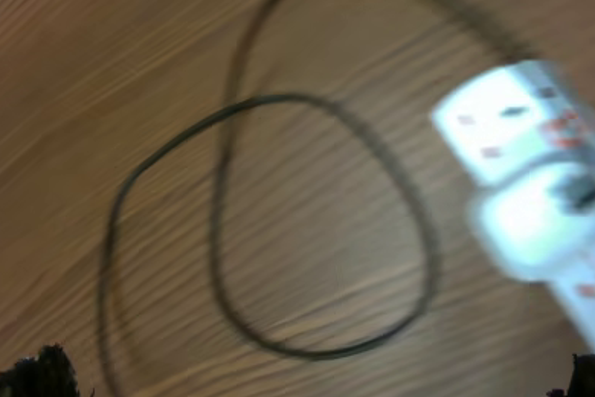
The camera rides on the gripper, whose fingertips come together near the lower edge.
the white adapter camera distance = 8.7 in
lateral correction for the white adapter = Right
